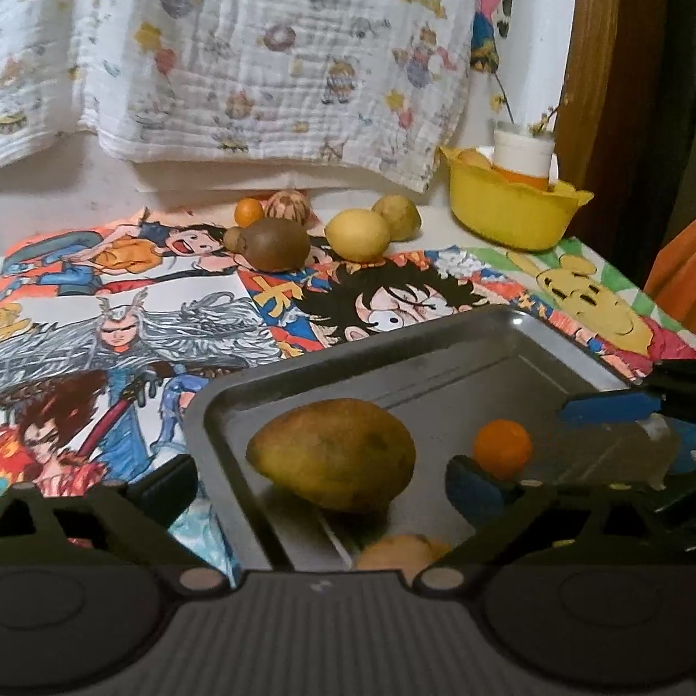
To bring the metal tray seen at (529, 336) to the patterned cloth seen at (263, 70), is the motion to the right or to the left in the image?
left
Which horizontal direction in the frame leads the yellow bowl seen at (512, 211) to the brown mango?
left
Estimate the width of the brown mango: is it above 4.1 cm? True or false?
true
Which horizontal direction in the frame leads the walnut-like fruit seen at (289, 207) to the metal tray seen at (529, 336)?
right
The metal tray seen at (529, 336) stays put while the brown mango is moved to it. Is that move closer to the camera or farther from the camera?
farther
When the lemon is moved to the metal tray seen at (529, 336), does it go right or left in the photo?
right
